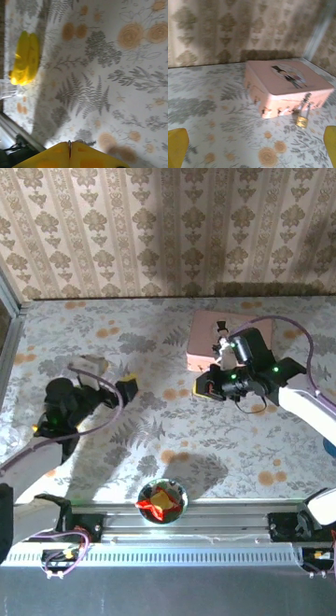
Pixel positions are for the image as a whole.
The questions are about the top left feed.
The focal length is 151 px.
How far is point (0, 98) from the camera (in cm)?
53.5
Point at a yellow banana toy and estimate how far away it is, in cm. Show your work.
Pixel: (24, 57)
Opposite edges: (20, 85), (33, 33)
Apparent size = √((33 − 20)² + (85 − 33)²) = 54 px
True size ≈ 15.2 cm
Distance from the camera = focal length × true size ÷ apparent size = 151 × 15.2 ÷ 54 = 42.5 cm
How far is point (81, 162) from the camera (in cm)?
7.1
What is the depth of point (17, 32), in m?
0.51
